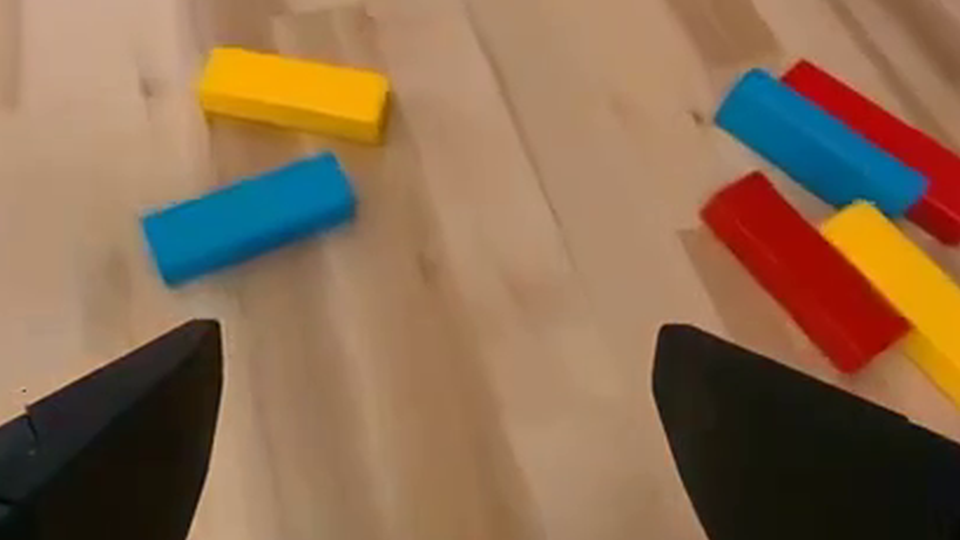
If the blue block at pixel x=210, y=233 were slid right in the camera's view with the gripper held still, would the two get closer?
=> Yes
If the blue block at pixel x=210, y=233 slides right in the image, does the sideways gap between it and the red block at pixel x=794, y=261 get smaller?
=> Yes
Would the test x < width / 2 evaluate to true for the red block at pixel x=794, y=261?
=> No
